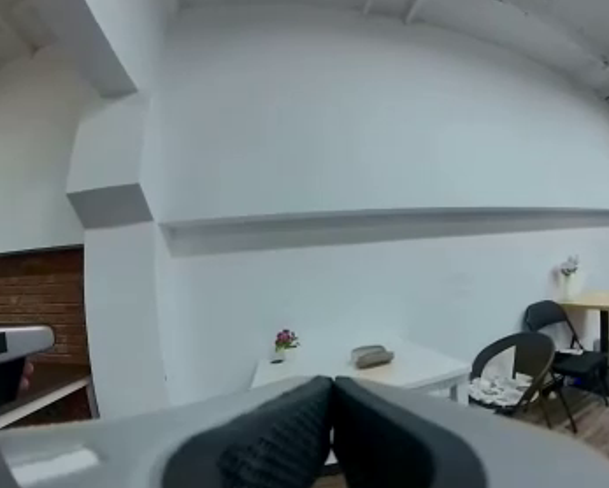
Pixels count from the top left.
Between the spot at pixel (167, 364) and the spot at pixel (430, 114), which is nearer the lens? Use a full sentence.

Of the spot at pixel (430, 114) and the spot at pixel (167, 364), the shallower in depth is the spot at pixel (167, 364).

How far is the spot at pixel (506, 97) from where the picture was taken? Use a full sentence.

From where the picture was taken, the spot at pixel (506, 97) is about 1.63 metres away.

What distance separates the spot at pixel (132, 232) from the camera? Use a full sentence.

The photo places the spot at pixel (132, 232) at a depth of 1.20 metres.

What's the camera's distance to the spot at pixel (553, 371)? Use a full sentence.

Looking through the camera, the spot at pixel (553, 371) is about 1.22 metres away.

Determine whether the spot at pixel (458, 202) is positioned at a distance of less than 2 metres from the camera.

yes

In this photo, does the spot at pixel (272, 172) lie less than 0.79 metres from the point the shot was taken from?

no

